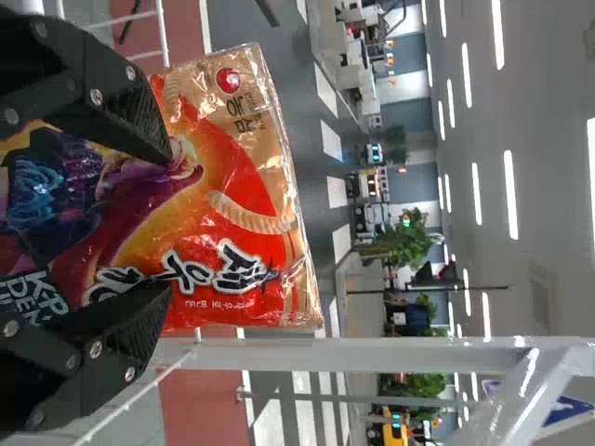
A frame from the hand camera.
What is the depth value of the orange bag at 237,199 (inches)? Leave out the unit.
6.8
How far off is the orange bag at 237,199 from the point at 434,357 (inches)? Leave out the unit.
5.2
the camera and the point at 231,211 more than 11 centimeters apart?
yes
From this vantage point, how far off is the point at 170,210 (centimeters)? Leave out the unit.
16.7
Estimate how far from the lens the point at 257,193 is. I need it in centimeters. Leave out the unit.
17.5
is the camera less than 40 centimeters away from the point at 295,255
yes
